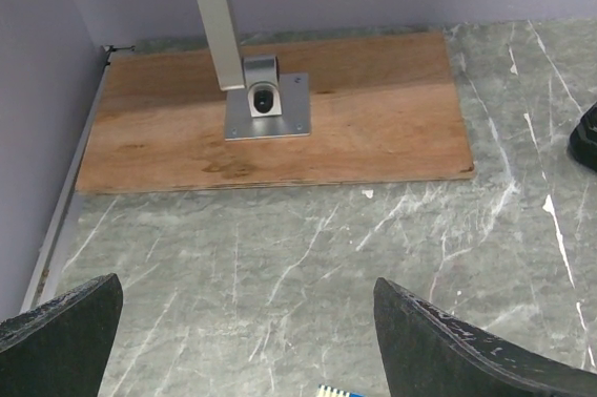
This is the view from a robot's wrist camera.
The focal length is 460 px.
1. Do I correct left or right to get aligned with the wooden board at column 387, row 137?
right
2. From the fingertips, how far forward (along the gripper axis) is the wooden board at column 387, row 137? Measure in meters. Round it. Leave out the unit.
0.32
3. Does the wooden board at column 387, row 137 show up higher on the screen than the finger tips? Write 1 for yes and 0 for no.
1
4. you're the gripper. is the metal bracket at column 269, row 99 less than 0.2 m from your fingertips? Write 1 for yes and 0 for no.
0
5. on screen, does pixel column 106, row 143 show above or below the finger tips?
above
